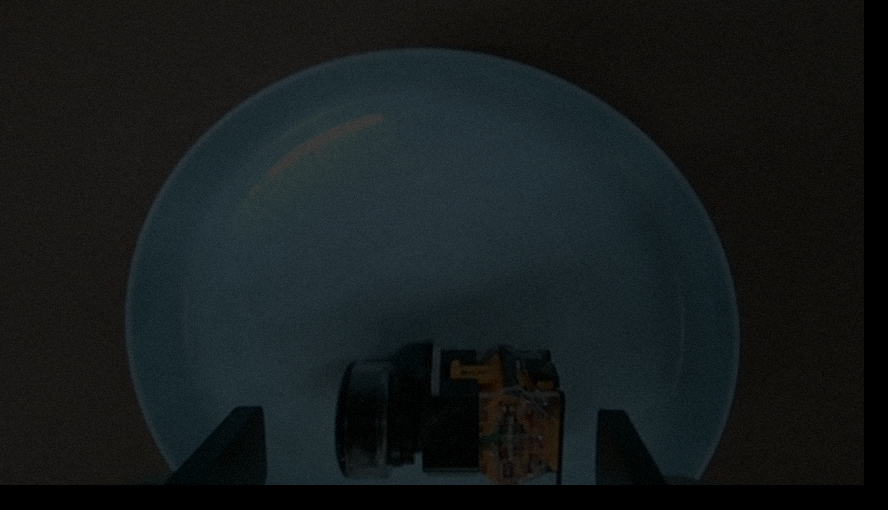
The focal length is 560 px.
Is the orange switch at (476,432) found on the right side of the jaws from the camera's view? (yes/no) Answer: yes
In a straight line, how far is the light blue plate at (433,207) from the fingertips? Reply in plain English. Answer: Distance from the fingertips to the light blue plate at (433,207): 6.9 cm.
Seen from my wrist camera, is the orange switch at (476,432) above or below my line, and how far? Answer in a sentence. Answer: Viewed through the wrist-mounted camera, the orange switch at (476,432) is displaced vertically from the gripper's boresight by 0.4 cm up.
